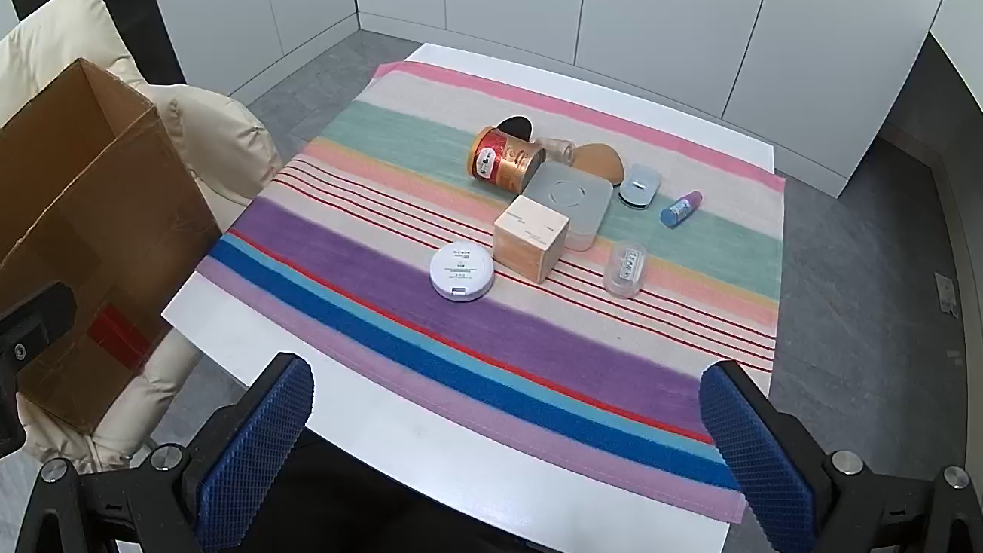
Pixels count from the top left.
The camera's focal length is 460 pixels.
Input: How much jaw opening does the round white compact require (cm)?
Output: 5.7 cm
Input: What depth would a depth sensor at the camera report for the round white compact (cm)?
Output: 39.6 cm
